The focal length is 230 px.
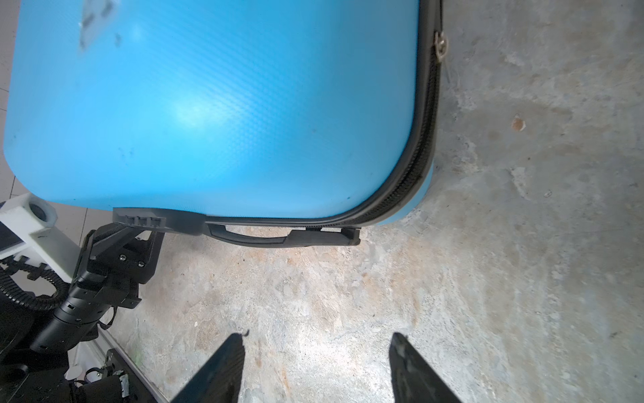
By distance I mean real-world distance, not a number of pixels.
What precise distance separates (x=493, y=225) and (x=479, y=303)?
57mm

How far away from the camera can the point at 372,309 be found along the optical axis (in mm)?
217

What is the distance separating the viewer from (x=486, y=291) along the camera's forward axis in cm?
17.4

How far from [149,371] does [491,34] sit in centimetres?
64.4

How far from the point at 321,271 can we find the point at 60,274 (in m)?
0.273

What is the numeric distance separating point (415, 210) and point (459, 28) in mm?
161

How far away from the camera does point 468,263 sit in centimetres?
18.2

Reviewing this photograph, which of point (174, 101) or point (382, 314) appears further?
point (382, 314)

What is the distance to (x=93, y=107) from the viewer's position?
0.261 ft

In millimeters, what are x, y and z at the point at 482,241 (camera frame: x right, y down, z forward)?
(136, 19, 179)

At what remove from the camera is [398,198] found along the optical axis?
114 millimetres

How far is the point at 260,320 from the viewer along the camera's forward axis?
28.9 cm

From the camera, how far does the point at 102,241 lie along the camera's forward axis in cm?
24.0

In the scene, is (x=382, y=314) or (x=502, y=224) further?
(x=382, y=314)

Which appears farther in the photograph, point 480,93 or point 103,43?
point 480,93

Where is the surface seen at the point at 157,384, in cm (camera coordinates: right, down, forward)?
(-26.5, 27.2, 39.1)

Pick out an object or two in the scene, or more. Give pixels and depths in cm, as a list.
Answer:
- bright-blue hard-shell suitcase (209, 104): 6.2 cm

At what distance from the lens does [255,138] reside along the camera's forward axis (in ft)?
0.212
